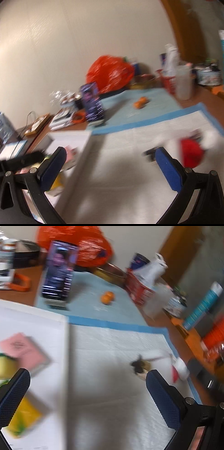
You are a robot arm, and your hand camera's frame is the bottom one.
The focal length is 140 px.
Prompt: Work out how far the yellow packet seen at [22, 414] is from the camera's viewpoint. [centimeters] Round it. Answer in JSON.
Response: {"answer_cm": 13}

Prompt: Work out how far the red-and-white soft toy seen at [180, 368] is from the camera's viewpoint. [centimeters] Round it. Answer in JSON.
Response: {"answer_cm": 37}

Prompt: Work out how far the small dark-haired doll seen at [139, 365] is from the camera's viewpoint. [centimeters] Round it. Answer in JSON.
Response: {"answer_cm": 32}

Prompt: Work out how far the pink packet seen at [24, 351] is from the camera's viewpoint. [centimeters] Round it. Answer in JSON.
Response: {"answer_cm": 18}

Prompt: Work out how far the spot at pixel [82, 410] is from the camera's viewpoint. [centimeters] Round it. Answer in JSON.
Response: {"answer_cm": 21}

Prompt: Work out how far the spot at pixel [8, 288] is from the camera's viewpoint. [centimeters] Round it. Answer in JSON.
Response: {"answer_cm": 28}

